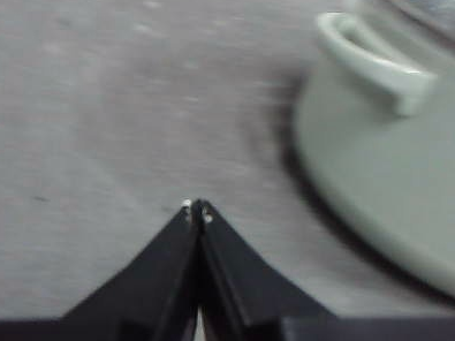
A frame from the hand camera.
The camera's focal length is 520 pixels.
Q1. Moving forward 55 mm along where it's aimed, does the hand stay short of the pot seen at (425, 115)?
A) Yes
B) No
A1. A

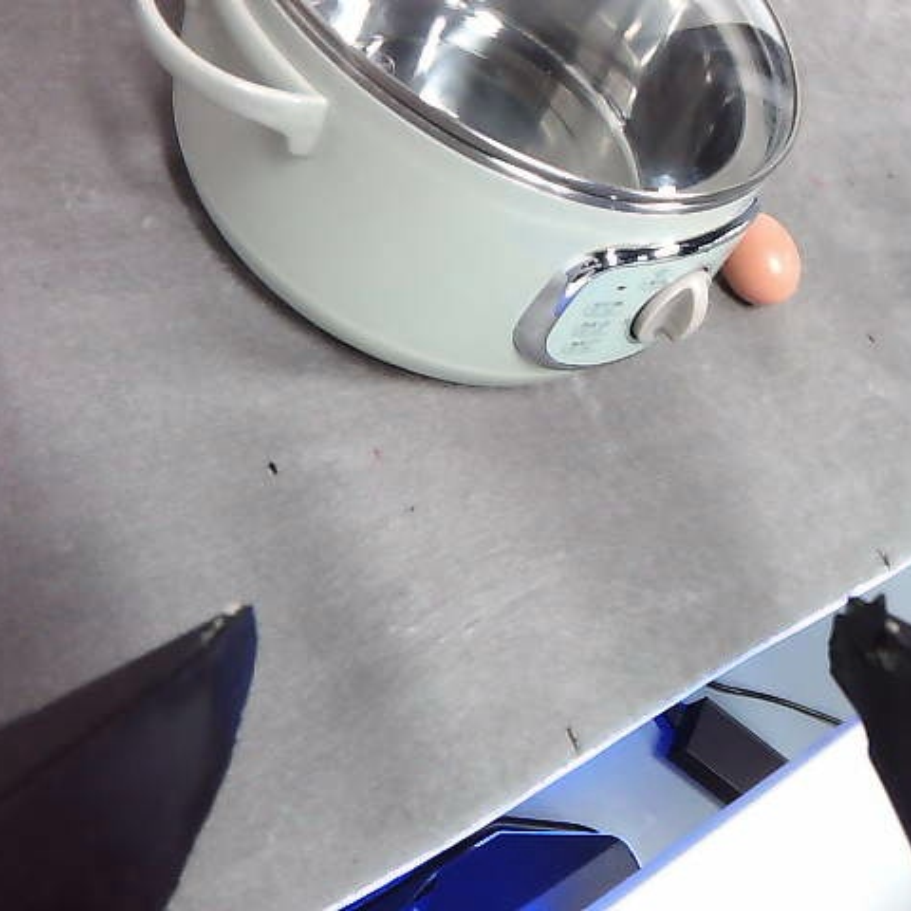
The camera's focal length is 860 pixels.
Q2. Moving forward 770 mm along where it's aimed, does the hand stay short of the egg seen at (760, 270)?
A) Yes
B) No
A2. B

